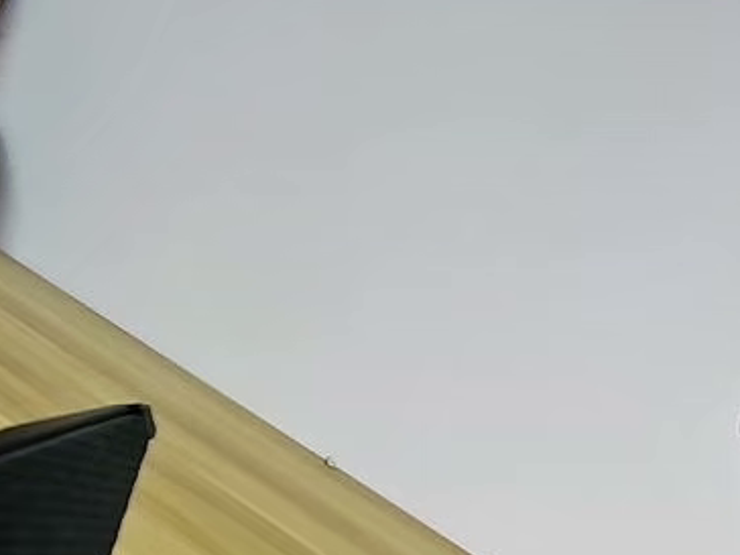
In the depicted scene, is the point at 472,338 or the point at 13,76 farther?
the point at 13,76

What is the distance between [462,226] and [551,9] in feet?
0.881

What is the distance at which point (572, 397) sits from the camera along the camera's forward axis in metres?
0.684

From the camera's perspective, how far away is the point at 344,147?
2.712 ft

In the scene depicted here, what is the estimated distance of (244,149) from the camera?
2.892 feet

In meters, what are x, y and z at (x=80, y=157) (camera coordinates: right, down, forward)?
(-0.407, -0.164, 0.982)

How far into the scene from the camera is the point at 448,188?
769 mm

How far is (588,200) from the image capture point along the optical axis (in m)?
0.705

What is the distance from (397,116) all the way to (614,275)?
333mm

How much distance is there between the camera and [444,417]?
0.737 m

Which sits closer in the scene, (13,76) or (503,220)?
(503,220)

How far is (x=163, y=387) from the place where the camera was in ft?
2.577

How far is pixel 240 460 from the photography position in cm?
67.6

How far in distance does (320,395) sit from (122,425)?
72.0 centimetres

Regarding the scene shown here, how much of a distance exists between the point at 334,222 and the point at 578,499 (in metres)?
0.457

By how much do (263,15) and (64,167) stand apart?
0.367 metres

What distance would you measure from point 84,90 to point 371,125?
0.444 metres

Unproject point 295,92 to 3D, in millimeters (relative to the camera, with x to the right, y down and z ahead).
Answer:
(-91, -235, 861)

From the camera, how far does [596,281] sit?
2.264 ft

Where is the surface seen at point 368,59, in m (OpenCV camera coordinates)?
(0.003, -0.268, 0.827)
